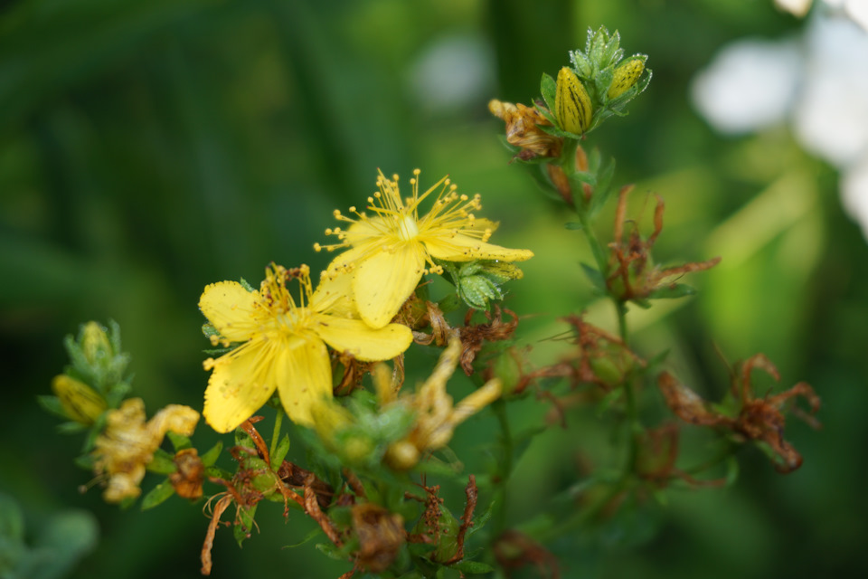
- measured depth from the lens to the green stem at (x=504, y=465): 12.9 centimeters
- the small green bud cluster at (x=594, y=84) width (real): 1.1 centimeters
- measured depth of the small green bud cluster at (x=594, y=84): 12.1 centimeters
